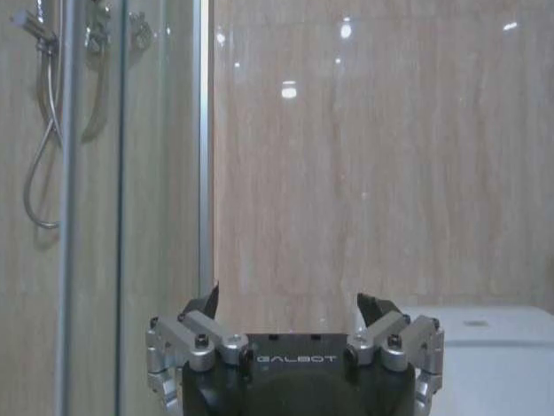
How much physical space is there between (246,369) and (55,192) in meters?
0.854

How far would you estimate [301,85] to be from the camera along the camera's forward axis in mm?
711

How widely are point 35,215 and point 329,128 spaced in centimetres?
76.9

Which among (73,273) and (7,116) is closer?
(73,273)

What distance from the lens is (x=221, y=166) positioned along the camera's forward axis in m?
0.702

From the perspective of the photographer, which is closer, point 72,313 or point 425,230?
point 72,313

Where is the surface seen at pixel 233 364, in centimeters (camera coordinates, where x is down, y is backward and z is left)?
(4.7, -11.3, 1.7)

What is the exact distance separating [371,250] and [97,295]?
53.0 centimetres

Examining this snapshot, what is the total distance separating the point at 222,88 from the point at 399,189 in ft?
1.538

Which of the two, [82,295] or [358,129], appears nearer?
[82,295]

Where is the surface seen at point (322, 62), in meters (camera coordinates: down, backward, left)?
(-0.271, -0.714, -0.111)

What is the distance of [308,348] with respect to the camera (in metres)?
0.119

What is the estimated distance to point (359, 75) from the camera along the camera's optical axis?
2.303 ft

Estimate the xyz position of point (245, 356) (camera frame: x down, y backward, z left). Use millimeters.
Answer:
(44, -113, 13)

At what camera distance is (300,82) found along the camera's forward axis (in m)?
0.712

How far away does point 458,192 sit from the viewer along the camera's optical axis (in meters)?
0.648

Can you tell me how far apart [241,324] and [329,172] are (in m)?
0.333

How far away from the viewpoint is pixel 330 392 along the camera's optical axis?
0.099 meters

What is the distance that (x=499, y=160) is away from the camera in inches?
25.51

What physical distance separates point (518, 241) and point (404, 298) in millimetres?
269

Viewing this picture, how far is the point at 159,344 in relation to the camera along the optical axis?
0.460 feet
